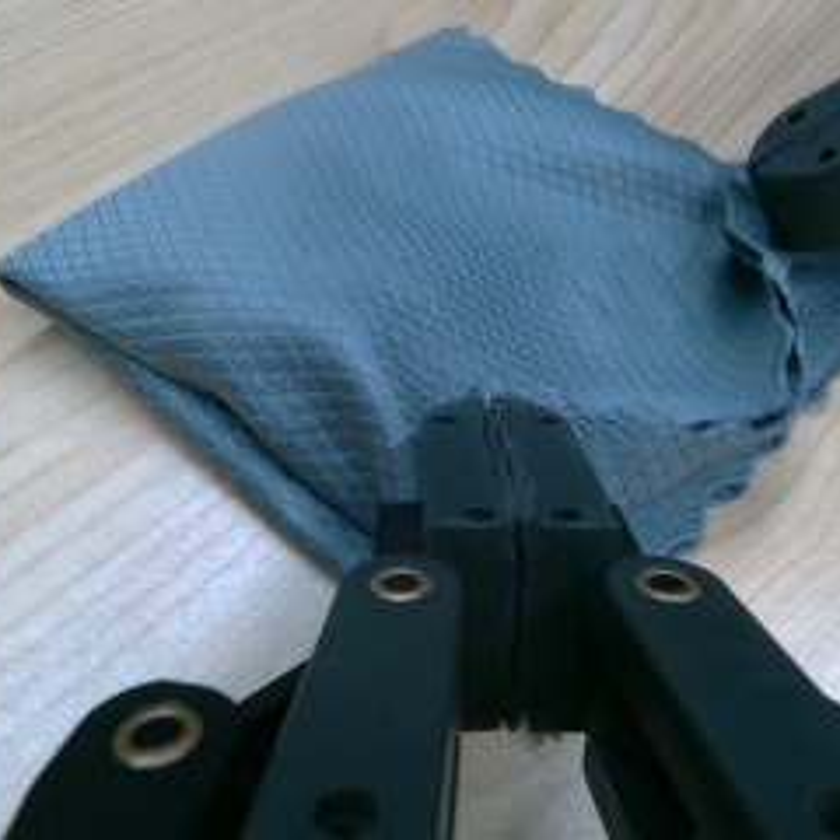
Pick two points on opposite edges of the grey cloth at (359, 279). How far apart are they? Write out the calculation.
Physical size ≈ 10.6 cm
Edge pixels: (145, 176), (750, 467)
Size in the image = √((750 - 145)² + (467 - 176)²) = 671 px
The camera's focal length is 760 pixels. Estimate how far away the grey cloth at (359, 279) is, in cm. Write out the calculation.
Distance = focal length × physical size / size in the image = 760 × 10.6 / 671 = 12.0 cm
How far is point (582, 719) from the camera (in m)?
0.079
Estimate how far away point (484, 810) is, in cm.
9.8
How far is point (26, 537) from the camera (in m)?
0.114
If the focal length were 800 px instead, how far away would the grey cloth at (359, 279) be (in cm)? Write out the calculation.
Distance = focal length × physical size / size in the image = 800 × 10.6 / 671 = 12.6 cm
